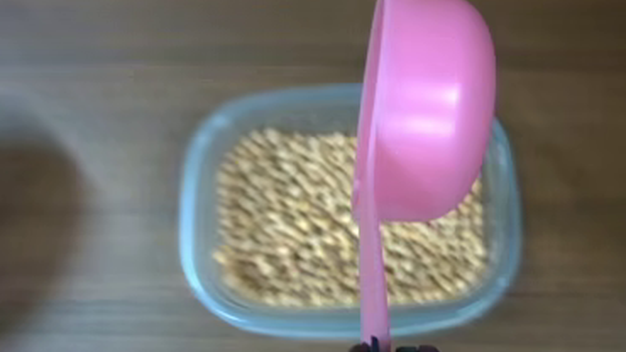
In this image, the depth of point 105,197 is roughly 0.359 metres.
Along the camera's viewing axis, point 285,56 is 0.364 metres out.
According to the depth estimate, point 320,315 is 0.259 metres from the camera.
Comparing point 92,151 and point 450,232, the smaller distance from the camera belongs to point 450,232.
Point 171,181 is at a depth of 0.355 metres.
